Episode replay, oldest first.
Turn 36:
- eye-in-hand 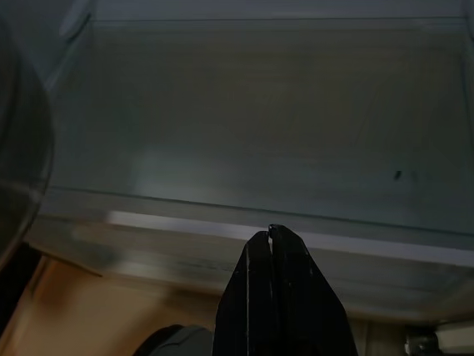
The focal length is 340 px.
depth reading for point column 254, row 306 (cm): 7.2
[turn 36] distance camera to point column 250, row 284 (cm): 7.7
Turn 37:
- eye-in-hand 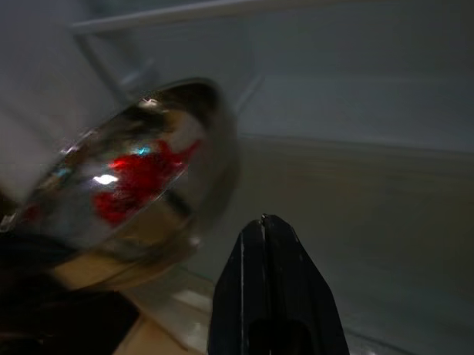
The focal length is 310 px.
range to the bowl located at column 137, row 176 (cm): 28.4
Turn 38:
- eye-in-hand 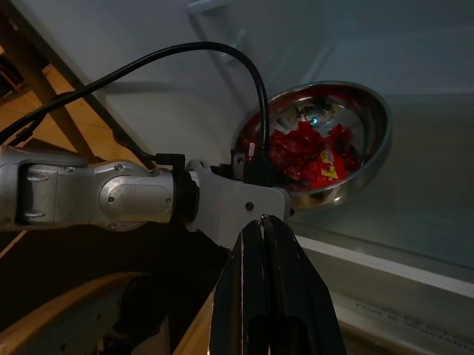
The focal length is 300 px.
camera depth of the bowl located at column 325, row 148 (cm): 33.3
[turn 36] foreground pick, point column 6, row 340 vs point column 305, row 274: point column 305, row 274
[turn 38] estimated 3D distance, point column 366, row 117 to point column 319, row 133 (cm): 5.3
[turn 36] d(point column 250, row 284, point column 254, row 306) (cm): 0.6
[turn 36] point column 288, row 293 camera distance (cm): 7.3
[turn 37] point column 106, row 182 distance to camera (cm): 26.9
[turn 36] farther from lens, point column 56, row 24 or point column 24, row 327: point column 24, row 327
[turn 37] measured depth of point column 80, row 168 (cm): 27.1
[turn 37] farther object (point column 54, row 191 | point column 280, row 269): point column 54, row 191
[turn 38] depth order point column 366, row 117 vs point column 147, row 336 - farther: point column 147, row 336
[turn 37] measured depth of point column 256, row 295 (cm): 7.2
